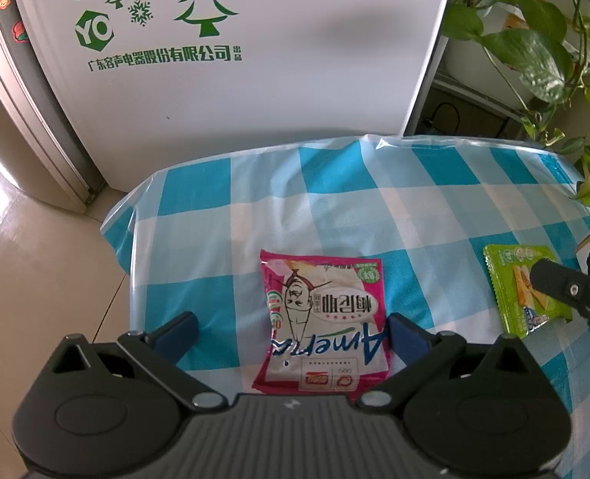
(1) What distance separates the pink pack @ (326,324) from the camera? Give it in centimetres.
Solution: 14.4 centimetres
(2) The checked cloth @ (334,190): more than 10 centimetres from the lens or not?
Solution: yes
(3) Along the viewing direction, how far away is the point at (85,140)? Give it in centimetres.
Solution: 38.9 centimetres
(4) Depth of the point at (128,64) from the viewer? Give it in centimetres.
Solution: 23.6 centimetres
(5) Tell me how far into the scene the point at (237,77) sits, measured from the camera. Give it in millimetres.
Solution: 233 millimetres
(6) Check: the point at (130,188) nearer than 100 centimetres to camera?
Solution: yes
